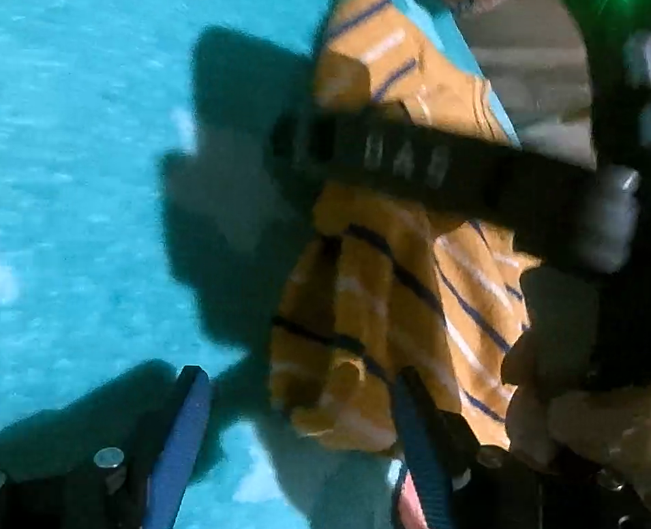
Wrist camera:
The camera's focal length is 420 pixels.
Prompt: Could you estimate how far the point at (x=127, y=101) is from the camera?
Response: 124 millimeters.

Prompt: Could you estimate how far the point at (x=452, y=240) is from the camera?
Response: 229 millimeters.

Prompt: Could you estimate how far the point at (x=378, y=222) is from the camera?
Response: 153 millimeters.

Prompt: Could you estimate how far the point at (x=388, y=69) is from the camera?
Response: 205 millimeters.

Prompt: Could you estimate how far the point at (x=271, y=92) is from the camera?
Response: 173 millimeters.

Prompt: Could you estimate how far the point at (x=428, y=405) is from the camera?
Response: 99 millimeters.

